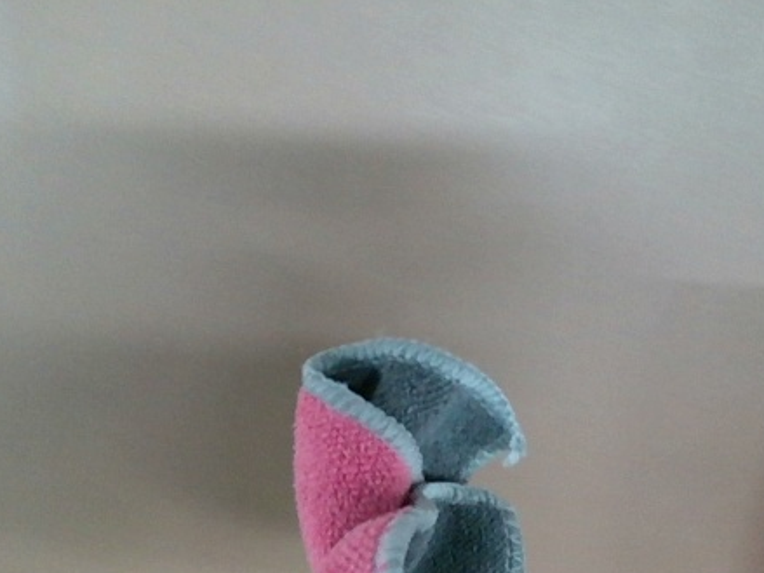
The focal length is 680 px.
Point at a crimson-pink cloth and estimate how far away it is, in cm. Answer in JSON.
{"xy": [399, 533], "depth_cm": 12.7}
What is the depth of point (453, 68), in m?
0.33
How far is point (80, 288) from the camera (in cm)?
38.4
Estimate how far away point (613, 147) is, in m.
0.34
